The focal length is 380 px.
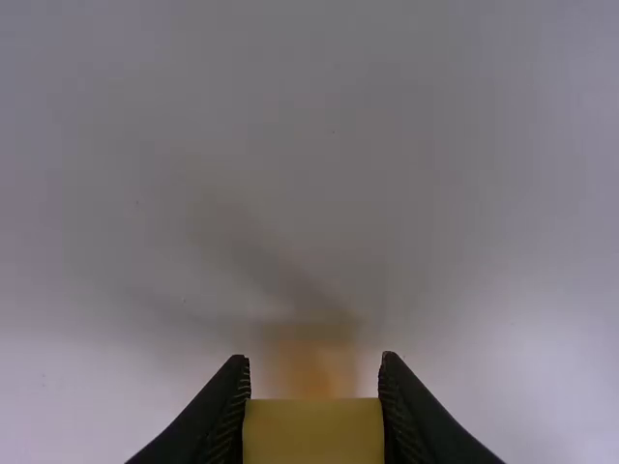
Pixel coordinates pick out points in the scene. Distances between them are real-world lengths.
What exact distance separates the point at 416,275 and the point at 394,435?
0.037 meters

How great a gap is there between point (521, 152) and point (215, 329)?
8.6 cm

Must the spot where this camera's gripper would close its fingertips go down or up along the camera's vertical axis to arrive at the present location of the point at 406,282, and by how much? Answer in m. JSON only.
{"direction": "up", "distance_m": 0.023}

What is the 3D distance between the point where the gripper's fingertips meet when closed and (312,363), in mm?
25

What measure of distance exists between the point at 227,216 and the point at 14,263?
0.179ft

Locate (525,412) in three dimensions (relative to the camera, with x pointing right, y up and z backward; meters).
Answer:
(0.079, -0.064, -0.137)

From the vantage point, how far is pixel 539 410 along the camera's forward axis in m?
0.137

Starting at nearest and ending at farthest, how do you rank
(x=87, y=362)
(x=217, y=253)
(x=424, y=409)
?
1. (x=424, y=409)
2. (x=217, y=253)
3. (x=87, y=362)

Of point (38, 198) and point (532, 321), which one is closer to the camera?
point (38, 198)

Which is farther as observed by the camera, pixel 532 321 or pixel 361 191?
pixel 532 321

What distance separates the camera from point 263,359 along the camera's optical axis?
4.59 inches

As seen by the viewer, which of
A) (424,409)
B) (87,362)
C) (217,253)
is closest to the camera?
(424,409)

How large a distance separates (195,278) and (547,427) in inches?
5.74

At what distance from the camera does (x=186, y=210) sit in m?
0.082

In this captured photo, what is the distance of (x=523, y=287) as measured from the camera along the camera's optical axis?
99 millimetres

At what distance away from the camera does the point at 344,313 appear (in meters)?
0.105

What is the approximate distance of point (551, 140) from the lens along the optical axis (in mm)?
75

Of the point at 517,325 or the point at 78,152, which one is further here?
the point at 517,325

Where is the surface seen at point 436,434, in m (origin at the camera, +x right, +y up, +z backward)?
(0.019, -0.030, -0.058)

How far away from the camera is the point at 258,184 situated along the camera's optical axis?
79 millimetres

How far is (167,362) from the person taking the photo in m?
0.114

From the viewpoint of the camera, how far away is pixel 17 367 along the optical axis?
0.115 m

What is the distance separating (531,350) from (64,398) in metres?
0.152

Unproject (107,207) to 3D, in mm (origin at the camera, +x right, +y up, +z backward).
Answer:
(-44, 6, -81)

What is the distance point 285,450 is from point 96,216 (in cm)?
6.5

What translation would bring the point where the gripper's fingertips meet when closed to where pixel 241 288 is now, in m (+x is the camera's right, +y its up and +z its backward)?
(-0.018, 0.022, -0.001)

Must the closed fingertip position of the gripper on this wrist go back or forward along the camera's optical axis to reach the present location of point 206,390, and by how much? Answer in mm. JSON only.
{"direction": "back", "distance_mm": 21}
